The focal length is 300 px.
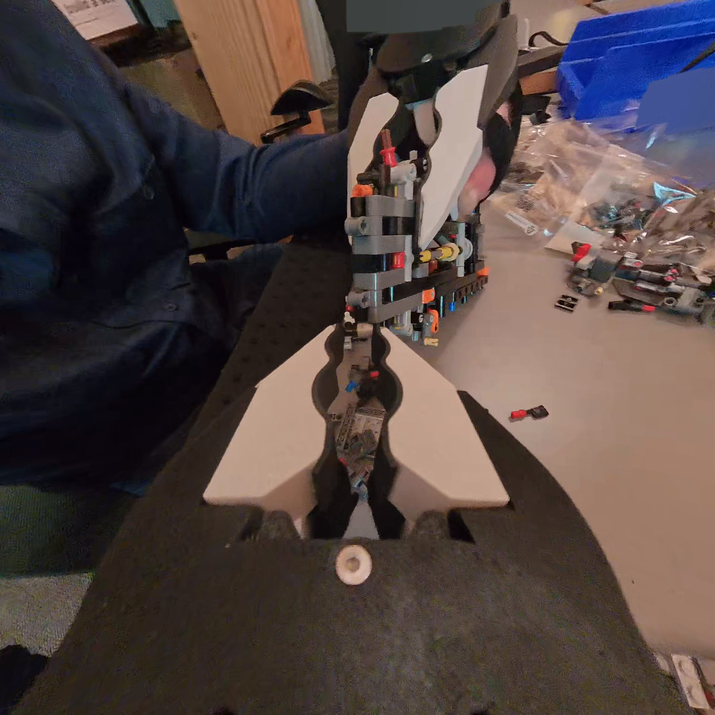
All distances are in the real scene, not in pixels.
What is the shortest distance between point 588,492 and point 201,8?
0.891 meters

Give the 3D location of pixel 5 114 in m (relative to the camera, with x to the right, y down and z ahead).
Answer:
(-0.270, -0.186, 0.230)

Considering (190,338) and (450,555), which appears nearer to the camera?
(450,555)

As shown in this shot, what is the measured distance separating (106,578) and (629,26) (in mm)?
888

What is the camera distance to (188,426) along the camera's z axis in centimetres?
39.2

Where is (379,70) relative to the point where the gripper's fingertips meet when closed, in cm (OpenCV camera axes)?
(1.3, -16.7, 3.8)

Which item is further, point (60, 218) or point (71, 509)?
point (71, 509)

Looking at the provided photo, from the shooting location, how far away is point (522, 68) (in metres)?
0.577

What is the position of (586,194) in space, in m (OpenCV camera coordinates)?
(0.265, -0.188, 0.347)

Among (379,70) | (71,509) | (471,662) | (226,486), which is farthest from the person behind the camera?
(71,509)

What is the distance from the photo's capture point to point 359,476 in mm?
209

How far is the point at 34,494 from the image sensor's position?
0.351 meters

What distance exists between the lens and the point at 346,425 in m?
0.239

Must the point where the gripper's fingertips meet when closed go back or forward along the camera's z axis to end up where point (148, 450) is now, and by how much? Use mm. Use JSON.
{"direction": "forward", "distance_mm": 229}

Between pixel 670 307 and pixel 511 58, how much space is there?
0.236 metres

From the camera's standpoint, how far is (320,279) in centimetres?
33.3

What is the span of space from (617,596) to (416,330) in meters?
0.163

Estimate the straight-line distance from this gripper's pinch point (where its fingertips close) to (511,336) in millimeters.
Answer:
184

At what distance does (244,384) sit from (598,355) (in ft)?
0.981

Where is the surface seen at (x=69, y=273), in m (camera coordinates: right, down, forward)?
(-0.262, -0.077, 0.272)

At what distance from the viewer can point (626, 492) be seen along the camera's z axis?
0.188 metres

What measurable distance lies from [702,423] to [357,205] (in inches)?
10.65

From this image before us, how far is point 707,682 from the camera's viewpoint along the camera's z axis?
12.9 cm

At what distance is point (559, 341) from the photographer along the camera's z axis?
26.1 centimetres

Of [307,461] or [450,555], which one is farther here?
[307,461]

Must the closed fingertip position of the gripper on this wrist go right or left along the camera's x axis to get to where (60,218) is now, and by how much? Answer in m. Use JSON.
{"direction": "left", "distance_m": 0.247}

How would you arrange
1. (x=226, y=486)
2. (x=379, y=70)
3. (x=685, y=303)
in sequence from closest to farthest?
(x=226, y=486) → (x=379, y=70) → (x=685, y=303)
